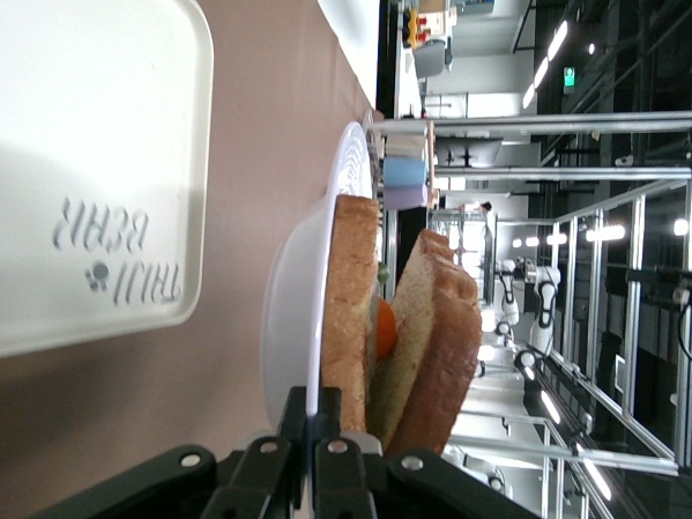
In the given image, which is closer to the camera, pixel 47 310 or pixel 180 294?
pixel 47 310

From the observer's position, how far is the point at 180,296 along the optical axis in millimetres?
380

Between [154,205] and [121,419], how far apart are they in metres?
0.16

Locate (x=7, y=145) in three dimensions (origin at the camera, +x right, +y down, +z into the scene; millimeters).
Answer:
(-174, -59, 227)

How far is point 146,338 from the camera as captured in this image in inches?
13.53

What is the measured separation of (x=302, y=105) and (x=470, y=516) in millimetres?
665

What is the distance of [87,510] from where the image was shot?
0.09 meters

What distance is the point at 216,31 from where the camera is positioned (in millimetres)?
427

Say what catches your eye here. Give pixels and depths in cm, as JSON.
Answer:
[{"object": "plate", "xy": [350, 167], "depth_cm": 21.8}]

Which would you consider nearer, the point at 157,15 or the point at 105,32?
the point at 105,32

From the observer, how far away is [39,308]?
24.9cm

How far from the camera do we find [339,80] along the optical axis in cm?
89.4

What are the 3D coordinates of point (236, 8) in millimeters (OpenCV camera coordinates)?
(-115, -262, 463)

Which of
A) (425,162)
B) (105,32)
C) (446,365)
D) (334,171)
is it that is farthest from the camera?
(425,162)

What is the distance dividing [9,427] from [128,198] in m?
0.16

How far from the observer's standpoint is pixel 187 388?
40.2cm

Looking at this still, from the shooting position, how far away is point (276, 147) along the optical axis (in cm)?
59.1

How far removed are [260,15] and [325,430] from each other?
0.53 meters
